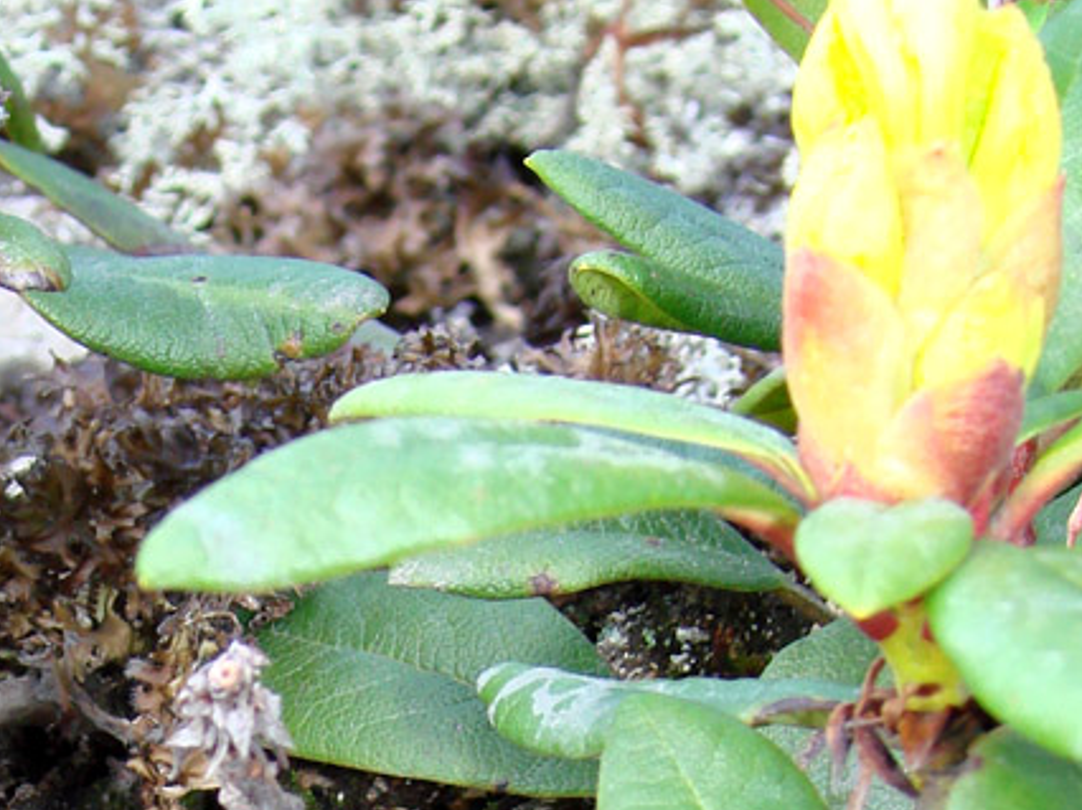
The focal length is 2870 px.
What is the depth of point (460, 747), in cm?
28.3
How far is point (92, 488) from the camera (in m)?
0.32
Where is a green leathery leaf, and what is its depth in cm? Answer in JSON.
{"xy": [427, 498], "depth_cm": 20.0}
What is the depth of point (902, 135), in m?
0.20
